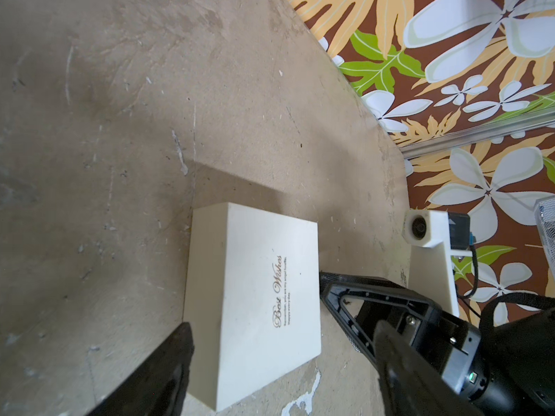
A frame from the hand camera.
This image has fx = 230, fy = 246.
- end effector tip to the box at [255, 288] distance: 41mm
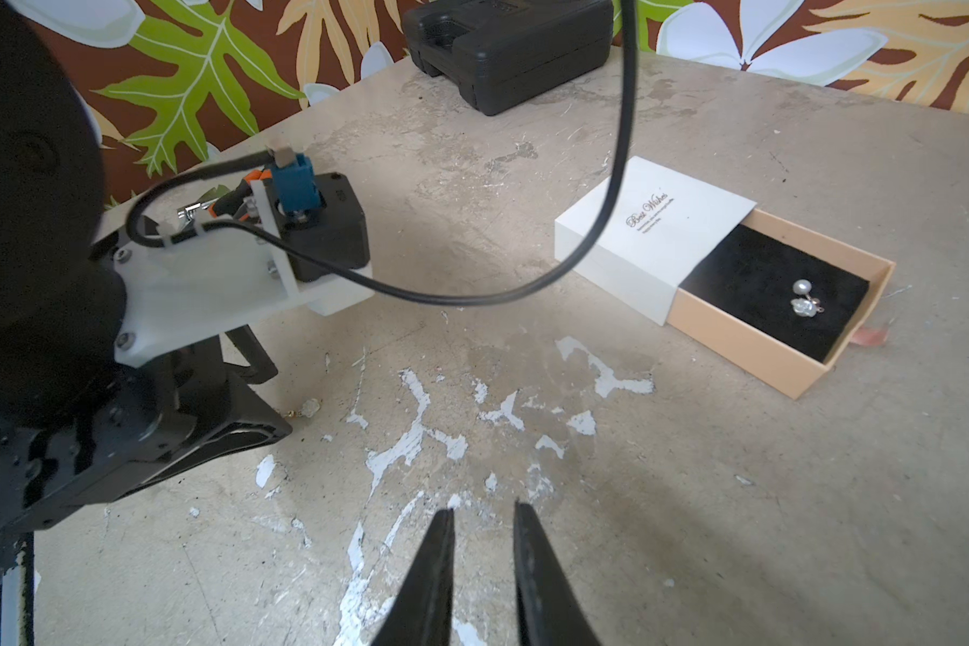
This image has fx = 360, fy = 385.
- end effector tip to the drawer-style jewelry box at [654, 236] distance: 200mm
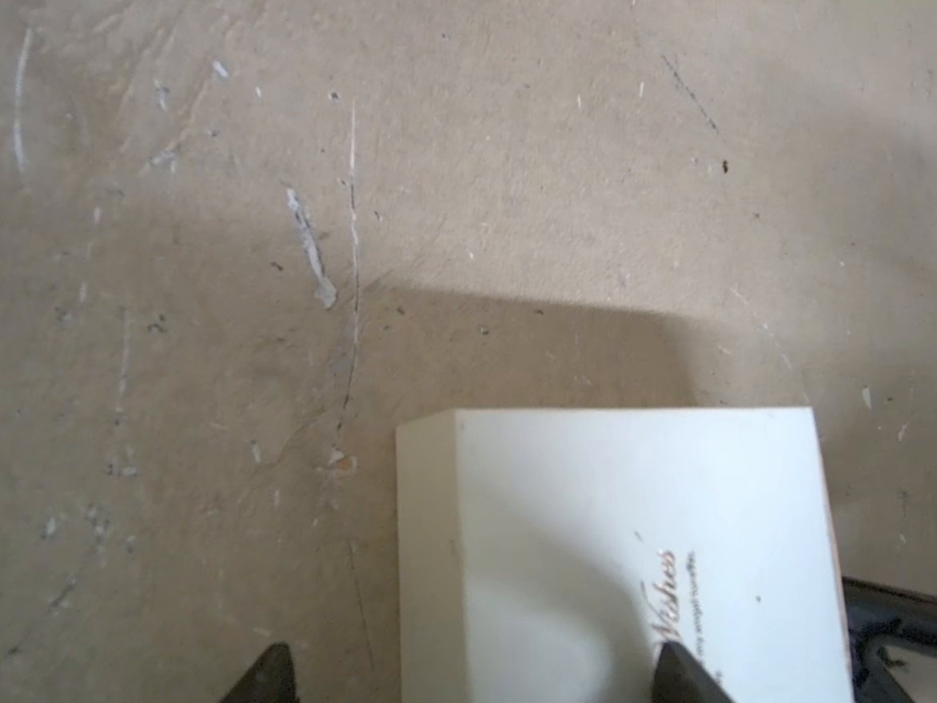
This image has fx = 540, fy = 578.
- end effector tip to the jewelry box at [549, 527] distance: 29mm
